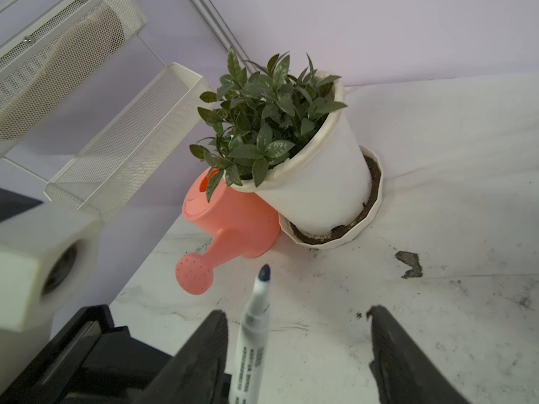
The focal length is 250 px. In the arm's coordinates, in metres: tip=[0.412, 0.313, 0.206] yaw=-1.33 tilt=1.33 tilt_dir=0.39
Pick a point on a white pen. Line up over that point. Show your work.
White pen: pixel (250, 378)
Where the gripper would land: (408, 398)
Error right in the image ~ -0.016 m
Error up in the image ~ -0.017 m, after correcting for the viewing angle (in raw pixels, the point is above the landing spot)
Image right, in the arm's axes = (cos(yaw), sin(yaw)) = (cos(-1.33), sin(-1.33)) = (0.238, -0.971)
Image up, in the arm's axes = (-sin(yaw), cos(yaw)) = (0.971, 0.238)
Move = error right * image right + error up * image up = -0.016 * (0.238, -0.971) + (-0.017) * (0.971, 0.238) = (-0.020, 0.011) m
Goal = tip + move = (0.412, 0.313) + (-0.020, 0.011) = (0.392, 0.324) m
Distance to move = sqrt((-0.020)**2 + 0.011**2) = 0.023 m
Lined up to begin with (within 0.02 m)? 0.023 >= 0.02, so no
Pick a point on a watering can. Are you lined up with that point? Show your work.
Watering can: pixel (235, 217)
Where the gripper would land: (408, 398)
Error right in the image ~ -0.148 m
Error up in the image ~ 0.173 m
Image right, in the arm's axes = (cos(yaw), sin(yaw)) = (cos(-1.33), sin(-1.33)) = (0.238, -0.971)
Image up, in the arm's axes = (-sin(yaw), cos(yaw)) = (0.971, 0.238)
Move = error right * image right + error up * image up = -0.148 * (0.238, -0.971) + 0.173 * (0.971, 0.238) = (0.133, 0.185) m
Goal = tip + move = (0.412, 0.313) + (0.133, 0.185) = (0.545, 0.498) m
Distance to move = sqrt(0.133**2 + 0.185**2) = 0.228 m
Lined up (within 0.02 m)? 0.228 >= 0.02, so no
